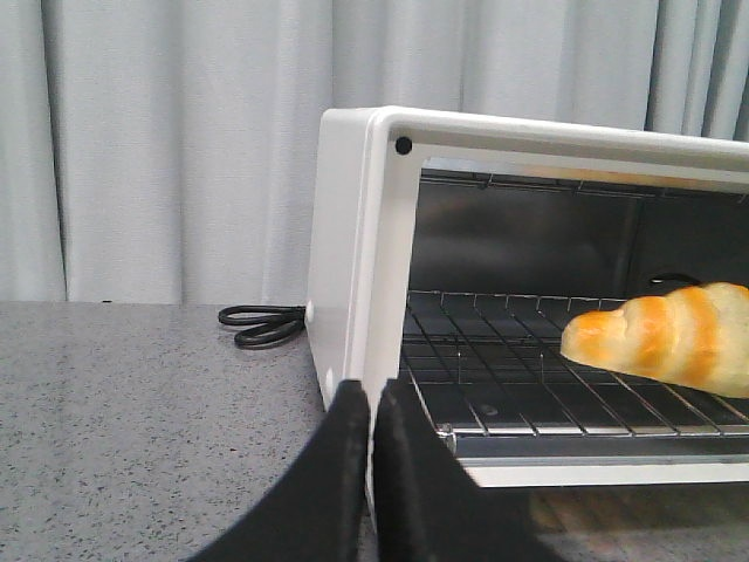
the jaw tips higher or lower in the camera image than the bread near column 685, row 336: lower
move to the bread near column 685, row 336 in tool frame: 0.158 metres to the right, 0.068 metres down, 0.160 metres forward
